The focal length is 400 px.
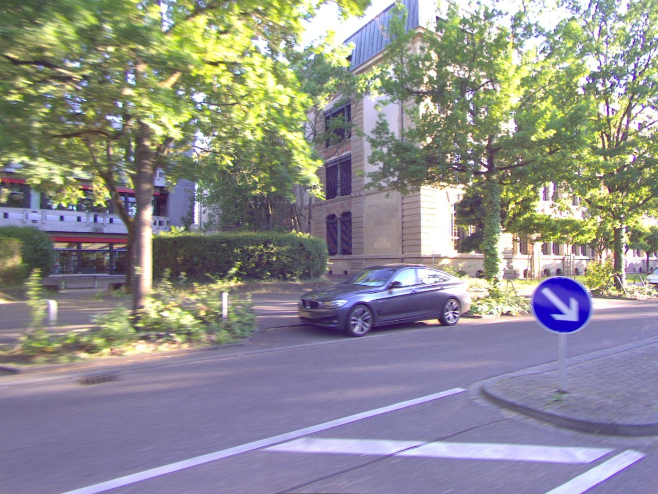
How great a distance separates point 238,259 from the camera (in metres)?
17.8

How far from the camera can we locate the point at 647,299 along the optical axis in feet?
52.4

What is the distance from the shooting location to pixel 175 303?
26.2 feet

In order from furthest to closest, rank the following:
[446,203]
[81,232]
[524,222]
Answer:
[81,232], [446,203], [524,222]

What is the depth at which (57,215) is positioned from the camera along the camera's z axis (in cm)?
3291

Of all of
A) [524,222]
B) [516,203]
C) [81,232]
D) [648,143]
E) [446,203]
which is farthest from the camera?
[81,232]

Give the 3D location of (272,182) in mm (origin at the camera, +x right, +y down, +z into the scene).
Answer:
(-1378, -1515, 9958)

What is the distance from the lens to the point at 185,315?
7.36m

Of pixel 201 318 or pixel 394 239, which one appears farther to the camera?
pixel 394 239

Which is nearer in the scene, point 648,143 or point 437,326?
point 437,326

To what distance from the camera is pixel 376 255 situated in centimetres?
3101

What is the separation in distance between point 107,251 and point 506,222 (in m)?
32.9

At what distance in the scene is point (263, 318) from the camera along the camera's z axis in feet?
32.8

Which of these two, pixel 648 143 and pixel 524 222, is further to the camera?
pixel 524 222

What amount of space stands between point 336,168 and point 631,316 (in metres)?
27.1

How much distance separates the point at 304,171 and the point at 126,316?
4.10 m

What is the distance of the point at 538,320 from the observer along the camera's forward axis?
453 cm

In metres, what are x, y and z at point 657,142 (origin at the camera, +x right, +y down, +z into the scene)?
(12.78, -3.91, 15.92)

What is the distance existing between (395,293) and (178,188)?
111ft

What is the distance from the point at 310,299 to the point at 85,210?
3137 cm

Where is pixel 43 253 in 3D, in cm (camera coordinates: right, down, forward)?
(-1767, 39, 2491)

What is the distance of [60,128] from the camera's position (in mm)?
7606

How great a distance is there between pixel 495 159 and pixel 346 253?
65.7ft
